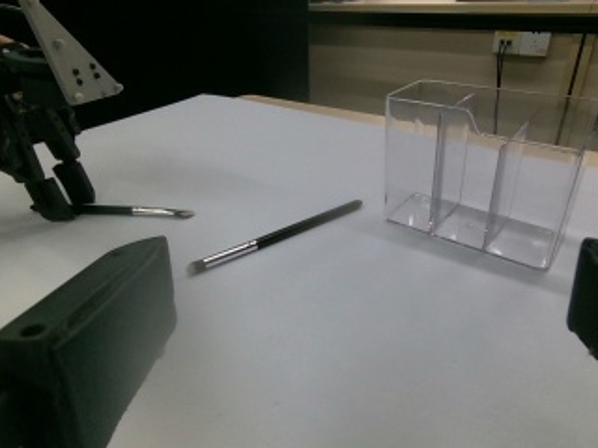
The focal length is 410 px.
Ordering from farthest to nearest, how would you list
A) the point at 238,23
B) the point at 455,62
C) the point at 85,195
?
the point at 455,62, the point at 238,23, the point at 85,195

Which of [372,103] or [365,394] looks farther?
[372,103]

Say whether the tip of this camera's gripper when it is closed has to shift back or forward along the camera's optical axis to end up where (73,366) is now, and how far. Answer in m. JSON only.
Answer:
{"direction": "back", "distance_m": 0.053}

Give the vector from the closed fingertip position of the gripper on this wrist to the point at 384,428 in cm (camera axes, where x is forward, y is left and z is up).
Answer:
(6.9, -2.0, -8.6)

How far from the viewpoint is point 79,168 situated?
384 millimetres

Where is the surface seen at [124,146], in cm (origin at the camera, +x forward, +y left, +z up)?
(52.9, 21.8, 9.8)

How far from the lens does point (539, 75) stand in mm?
1282

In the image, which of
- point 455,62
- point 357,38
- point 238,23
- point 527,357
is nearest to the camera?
point 527,357

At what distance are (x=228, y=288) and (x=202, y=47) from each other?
109.3cm

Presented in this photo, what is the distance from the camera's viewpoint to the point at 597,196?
33.0 cm

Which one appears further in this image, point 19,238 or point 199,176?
point 199,176

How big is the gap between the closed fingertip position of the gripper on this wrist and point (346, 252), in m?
0.186

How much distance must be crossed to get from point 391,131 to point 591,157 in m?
0.316

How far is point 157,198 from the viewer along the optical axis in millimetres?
397

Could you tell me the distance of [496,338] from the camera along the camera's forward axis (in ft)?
0.704

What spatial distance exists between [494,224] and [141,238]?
0.270m

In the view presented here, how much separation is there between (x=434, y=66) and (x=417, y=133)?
138.7 centimetres

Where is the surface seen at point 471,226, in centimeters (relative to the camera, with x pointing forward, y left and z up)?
(27.6, -12.2, -0.2)

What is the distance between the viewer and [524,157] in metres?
0.232

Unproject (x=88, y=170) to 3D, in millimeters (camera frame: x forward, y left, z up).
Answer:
(470, 232, 59)

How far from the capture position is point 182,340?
240mm

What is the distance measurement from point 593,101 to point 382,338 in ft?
0.641

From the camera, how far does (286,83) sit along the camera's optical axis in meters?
1.449

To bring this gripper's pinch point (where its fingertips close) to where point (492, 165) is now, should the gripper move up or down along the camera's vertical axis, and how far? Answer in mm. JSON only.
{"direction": "up", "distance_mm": 43}

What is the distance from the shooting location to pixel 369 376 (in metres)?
0.204

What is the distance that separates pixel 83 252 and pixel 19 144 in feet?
0.308

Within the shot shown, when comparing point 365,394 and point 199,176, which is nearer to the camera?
point 365,394
